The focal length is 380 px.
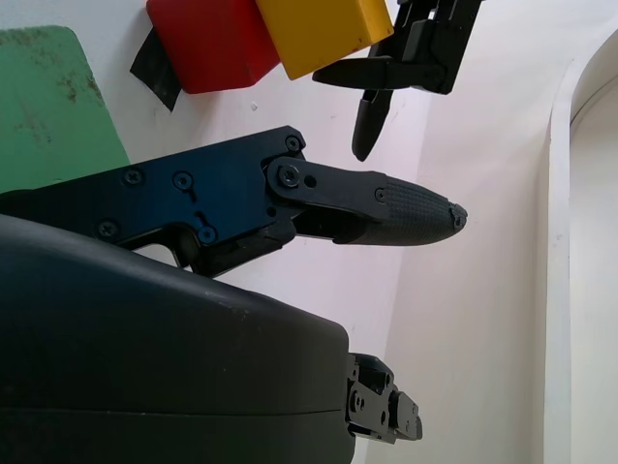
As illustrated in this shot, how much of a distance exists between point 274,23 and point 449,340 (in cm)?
59.5

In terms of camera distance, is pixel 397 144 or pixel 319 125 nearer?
pixel 319 125

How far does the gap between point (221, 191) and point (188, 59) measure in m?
0.139

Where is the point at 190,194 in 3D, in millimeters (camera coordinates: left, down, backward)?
(25, -8, -81)

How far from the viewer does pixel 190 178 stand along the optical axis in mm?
82

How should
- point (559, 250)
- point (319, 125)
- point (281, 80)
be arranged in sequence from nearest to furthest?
point (281, 80), point (319, 125), point (559, 250)

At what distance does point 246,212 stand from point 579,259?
2.361 ft

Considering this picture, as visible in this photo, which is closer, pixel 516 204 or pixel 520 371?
pixel 520 371

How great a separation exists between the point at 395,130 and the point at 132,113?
1.597 feet

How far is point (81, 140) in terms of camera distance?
112mm

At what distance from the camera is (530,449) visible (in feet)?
1.754

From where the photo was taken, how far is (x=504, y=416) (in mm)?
562

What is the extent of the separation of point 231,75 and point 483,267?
606 millimetres

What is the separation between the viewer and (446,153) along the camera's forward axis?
0.781 meters

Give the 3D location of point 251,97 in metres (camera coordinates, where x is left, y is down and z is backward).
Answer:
(0.040, -0.093, -0.263)

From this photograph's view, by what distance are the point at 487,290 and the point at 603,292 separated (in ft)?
0.570

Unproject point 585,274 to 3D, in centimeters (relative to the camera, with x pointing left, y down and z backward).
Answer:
(-45.8, 7.1, -61.4)

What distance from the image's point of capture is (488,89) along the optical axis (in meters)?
0.800

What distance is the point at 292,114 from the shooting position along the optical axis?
31.3 centimetres

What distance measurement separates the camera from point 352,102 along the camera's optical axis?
16.86 inches

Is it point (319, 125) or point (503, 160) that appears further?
point (503, 160)

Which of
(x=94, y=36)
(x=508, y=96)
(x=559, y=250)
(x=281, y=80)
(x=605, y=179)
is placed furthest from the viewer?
(x=508, y=96)

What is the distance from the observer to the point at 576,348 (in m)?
0.578
